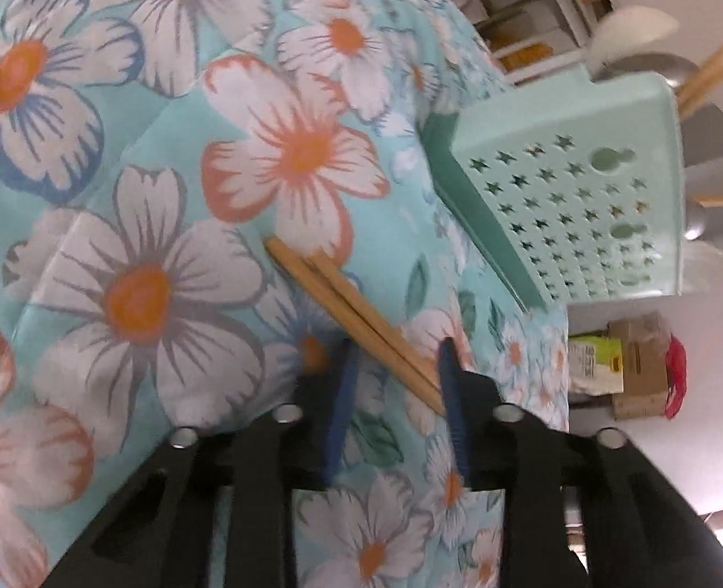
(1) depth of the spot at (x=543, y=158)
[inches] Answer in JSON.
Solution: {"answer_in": 5.9}
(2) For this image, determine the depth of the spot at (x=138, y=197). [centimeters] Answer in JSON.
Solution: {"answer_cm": 6.5}
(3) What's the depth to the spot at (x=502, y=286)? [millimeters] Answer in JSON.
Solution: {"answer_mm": 228}
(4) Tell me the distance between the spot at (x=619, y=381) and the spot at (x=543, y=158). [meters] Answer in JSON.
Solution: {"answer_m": 1.527}
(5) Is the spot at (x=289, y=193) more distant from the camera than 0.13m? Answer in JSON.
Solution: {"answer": false}
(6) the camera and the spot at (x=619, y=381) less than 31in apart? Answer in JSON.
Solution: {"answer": false}
